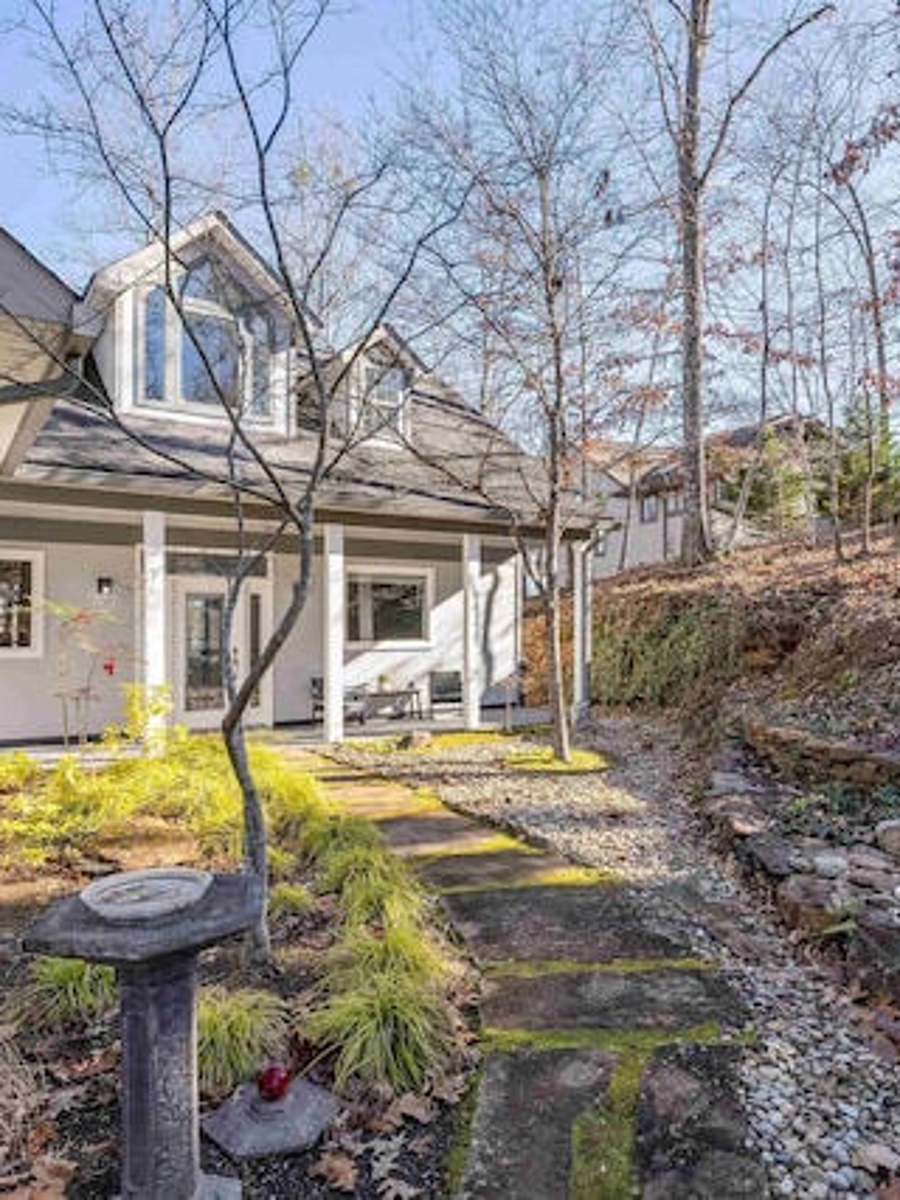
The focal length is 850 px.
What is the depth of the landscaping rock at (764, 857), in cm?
489.5
